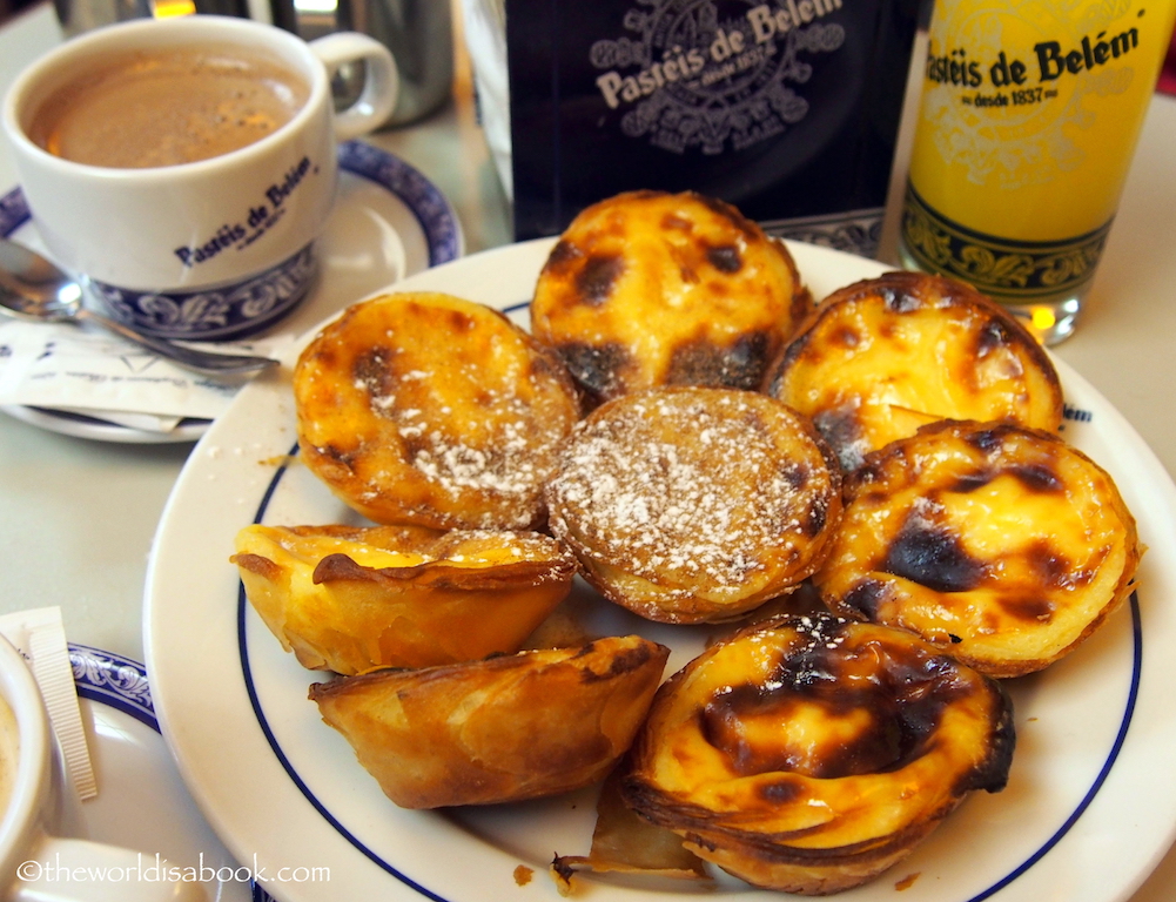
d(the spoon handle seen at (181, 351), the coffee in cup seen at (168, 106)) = 82 millimetres
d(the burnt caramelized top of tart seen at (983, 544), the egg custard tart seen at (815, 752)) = 69 millimetres
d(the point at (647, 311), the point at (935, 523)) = 95 millimetres
